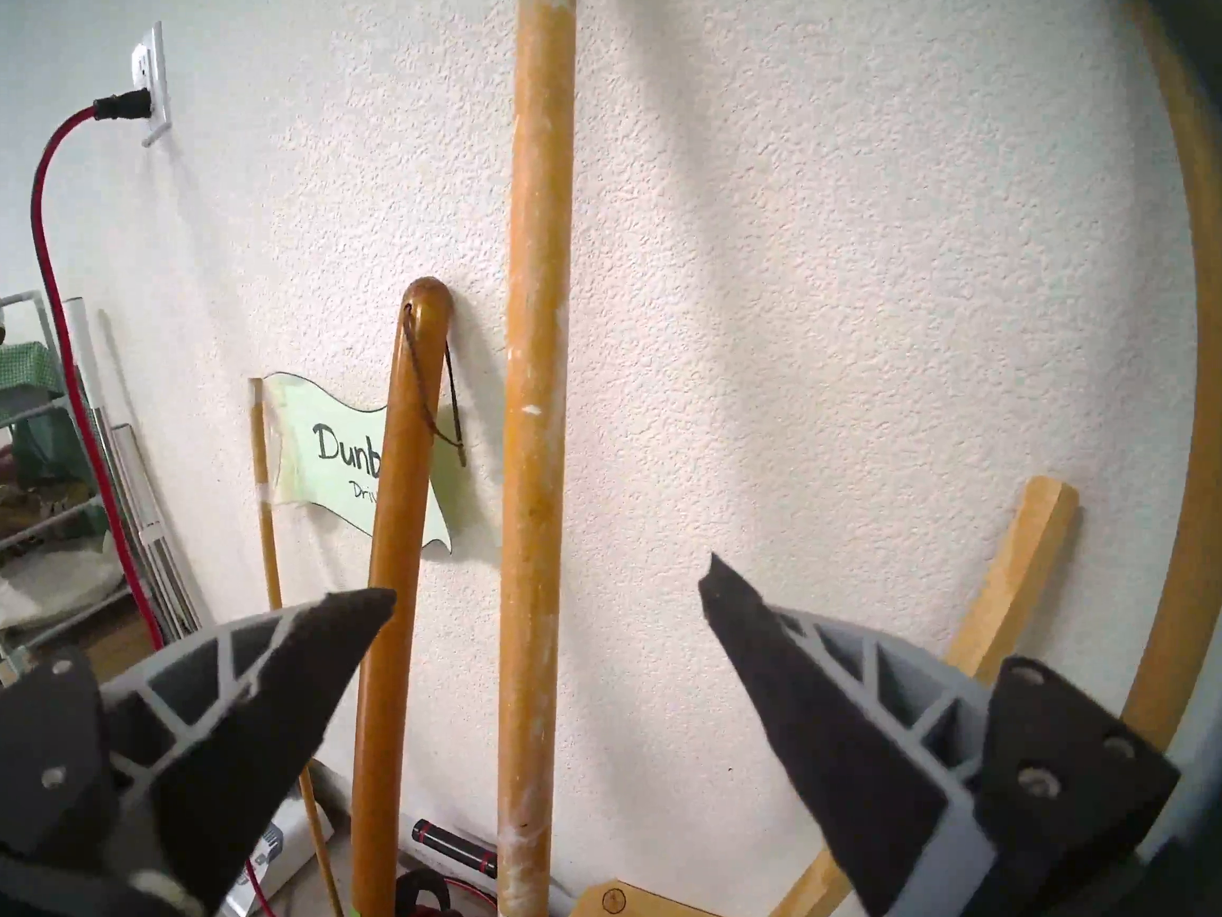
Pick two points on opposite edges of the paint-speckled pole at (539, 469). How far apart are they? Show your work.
Physical size ≈ 2.3 cm
Edges: (504, 468), (563, 470)
Size in the image = √((563 - 504)² + (470 - 468)²) = 59 px
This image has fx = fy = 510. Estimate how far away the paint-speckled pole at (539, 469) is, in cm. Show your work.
Distance = focal length · physical size / size in the image = 510 · 2.3 / 59 = 19.9 cm
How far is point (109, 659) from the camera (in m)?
0.798
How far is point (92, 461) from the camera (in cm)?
45.3
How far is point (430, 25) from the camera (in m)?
0.273
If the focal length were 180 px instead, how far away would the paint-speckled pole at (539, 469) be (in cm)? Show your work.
Distance = focal length · physical size / size in the image = 180 · 2.3 / 59 = 7.0 cm
